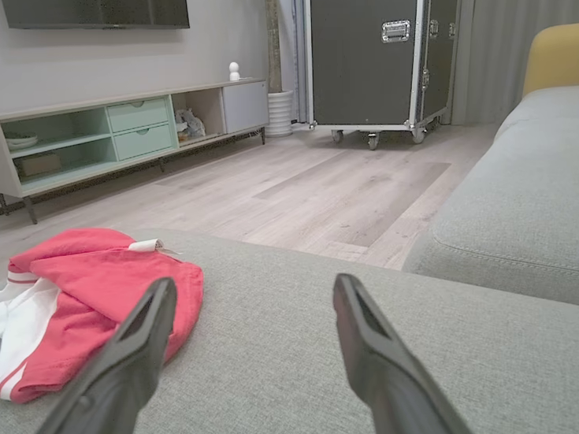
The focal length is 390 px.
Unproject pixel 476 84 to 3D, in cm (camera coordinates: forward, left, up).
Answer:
(329.6, -145.8, 102.6)

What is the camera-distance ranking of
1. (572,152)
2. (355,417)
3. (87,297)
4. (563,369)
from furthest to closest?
1. (572,152)
2. (87,297)
3. (563,369)
4. (355,417)

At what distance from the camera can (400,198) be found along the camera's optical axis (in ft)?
5.759

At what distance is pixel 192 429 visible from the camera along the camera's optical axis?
0.742ft

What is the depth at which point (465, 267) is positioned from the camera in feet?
1.800

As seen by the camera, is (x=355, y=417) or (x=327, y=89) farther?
(x=327, y=89)

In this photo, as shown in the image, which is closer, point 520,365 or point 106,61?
point 520,365

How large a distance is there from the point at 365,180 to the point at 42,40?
6.055 ft

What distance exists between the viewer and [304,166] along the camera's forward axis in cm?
243.5

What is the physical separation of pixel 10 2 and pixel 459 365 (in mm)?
2358

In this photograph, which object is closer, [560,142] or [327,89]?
[560,142]

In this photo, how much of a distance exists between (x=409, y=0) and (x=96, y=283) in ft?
8.211

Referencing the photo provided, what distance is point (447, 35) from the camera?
9.408 ft

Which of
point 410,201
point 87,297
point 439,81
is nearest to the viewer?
point 87,297

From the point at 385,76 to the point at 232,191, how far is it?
1225 millimetres

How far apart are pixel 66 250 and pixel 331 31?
257.3 cm

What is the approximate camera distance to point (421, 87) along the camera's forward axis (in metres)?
2.541

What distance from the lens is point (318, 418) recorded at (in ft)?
0.757

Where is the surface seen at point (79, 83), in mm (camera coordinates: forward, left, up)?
(2207, 1210, 776)

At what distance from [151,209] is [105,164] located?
0.451 metres

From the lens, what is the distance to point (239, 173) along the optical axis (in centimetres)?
239.9

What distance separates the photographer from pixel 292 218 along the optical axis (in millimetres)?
1616

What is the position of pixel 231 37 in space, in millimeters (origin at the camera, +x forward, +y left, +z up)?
(3203, 465, 1421)
